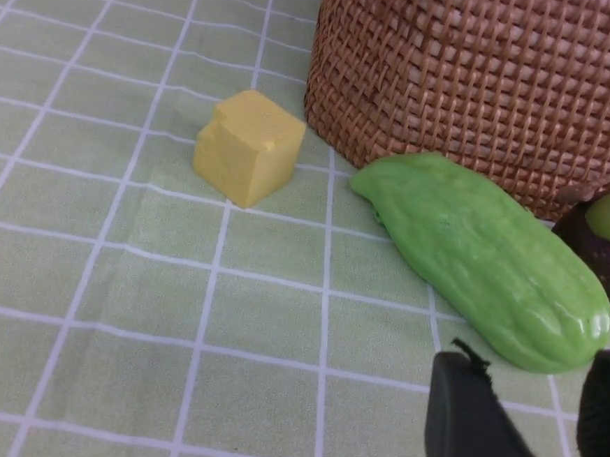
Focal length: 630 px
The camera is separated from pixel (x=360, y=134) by 32.5 centimeters.
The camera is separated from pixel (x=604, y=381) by 11.1 centimeters.
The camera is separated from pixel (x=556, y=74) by 28.2 centimeters.
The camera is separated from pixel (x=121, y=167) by 29.7 centimeters.
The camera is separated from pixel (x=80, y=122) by 31.2 centimeters.
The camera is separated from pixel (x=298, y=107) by 36.9 centimeters.
